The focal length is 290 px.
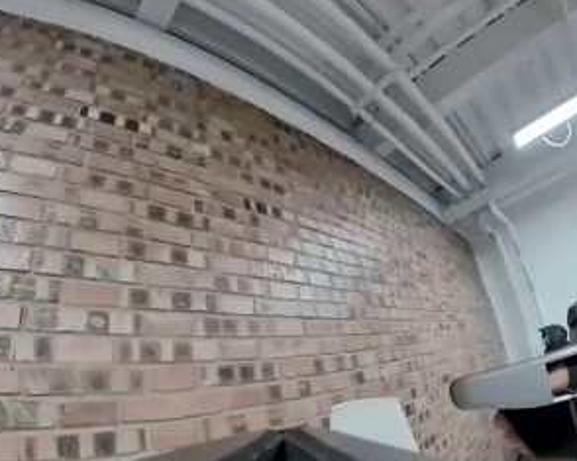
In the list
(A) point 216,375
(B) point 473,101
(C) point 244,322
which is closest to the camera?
(A) point 216,375

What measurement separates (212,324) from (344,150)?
4.408ft

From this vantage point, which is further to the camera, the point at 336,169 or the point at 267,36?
the point at 336,169

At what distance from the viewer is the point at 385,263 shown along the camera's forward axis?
139.9cm

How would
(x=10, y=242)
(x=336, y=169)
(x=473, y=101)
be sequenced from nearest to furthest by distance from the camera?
(x=10, y=242) → (x=336, y=169) → (x=473, y=101)

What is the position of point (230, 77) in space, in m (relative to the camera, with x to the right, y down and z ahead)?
(-0.250, -0.700, 1.285)

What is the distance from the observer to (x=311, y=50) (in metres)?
1.383

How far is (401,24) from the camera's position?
4.947ft

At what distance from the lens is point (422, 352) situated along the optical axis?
1278mm

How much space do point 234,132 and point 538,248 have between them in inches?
115.24

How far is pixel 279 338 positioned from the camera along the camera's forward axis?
0.781 m

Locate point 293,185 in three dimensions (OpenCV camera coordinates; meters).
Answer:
(0.020, -0.181, 1.192)

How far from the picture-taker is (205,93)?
1.105 m

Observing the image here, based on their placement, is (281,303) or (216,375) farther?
(281,303)

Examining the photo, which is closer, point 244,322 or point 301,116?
point 244,322

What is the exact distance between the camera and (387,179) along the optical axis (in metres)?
1.970

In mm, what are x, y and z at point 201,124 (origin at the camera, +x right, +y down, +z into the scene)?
(-298, -378, 1003)

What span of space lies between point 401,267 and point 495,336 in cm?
179.4

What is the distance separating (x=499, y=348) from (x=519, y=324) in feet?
1.243

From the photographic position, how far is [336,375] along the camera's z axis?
0.849 metres

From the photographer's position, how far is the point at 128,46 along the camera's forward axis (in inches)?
37.55

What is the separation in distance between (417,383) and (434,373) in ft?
0.702

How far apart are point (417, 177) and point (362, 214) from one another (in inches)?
52.40
